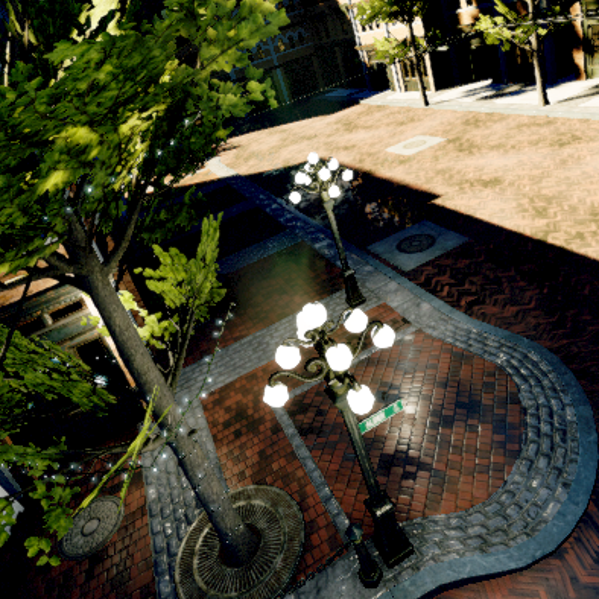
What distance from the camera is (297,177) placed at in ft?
31.6

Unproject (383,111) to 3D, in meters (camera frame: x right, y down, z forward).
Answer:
(5.17, -11.53, 28.24)

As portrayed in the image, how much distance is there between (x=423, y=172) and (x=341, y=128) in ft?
38.2

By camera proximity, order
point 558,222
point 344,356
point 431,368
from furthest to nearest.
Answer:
point 558,222 > point 431,368 > point 344,356

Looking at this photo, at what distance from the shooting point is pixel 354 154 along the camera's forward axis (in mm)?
22288

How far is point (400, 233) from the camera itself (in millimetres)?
13992

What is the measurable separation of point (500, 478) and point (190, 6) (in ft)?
22.5

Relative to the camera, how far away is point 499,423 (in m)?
7.74

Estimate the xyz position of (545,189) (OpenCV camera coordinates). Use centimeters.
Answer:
(714, -324, 1364)

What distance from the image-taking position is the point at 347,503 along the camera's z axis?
24.1 ft

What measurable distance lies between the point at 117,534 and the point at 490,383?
6387 millimetres

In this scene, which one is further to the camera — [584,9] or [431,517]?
[584,9]

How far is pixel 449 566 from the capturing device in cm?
622

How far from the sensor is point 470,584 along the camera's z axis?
6.13 m

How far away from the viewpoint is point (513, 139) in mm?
17818

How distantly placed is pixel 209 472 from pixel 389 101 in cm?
2848

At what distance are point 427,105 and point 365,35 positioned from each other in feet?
33.4

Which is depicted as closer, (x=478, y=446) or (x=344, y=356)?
(x=344, y=356)

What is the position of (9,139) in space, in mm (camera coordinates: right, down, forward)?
(-1709, -957, 2800)

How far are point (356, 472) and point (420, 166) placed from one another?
44.8 feet

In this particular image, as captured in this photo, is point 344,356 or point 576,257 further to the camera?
point 576,257

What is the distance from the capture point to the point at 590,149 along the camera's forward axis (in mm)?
14960

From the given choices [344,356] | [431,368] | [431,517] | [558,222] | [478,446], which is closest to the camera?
[344,356]
